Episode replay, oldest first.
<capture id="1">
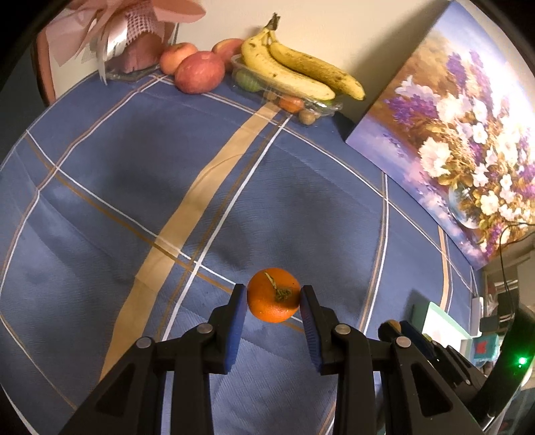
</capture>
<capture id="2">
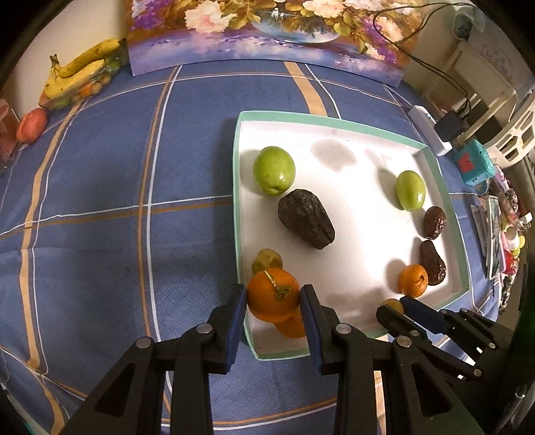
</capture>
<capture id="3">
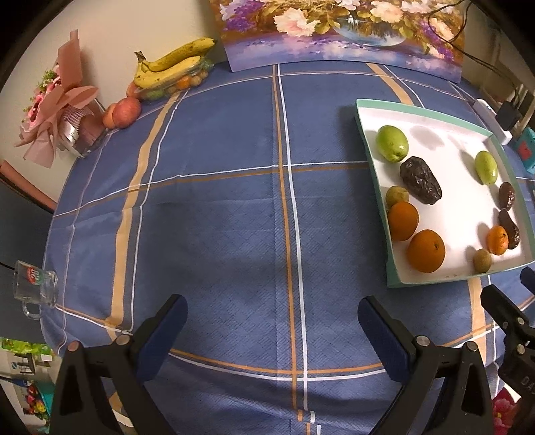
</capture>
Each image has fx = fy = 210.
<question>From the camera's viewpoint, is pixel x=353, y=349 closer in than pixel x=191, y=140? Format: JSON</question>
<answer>{"answer": true}</answer>
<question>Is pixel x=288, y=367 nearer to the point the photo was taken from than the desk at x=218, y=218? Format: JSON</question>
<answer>{"answer": true}</answer>
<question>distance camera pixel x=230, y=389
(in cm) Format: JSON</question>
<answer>{"answer_cm": 15.0}</answer>
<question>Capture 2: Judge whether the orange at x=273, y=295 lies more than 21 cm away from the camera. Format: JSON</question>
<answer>{"answer": false}</answer>
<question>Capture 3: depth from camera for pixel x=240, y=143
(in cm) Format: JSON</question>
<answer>{"answer_cm": 24.7}</answer>
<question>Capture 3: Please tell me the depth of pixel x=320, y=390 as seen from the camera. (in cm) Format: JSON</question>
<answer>{"answer_cm": 13.8}</answer>
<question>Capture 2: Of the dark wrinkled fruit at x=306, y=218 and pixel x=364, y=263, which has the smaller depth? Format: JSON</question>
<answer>{"answer": "dark wrinkled fruit at x=306, y=218"}</answer>
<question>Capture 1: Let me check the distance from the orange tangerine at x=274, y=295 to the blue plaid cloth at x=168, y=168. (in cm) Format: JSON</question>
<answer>{"answer_cm": 17.1}</answer>
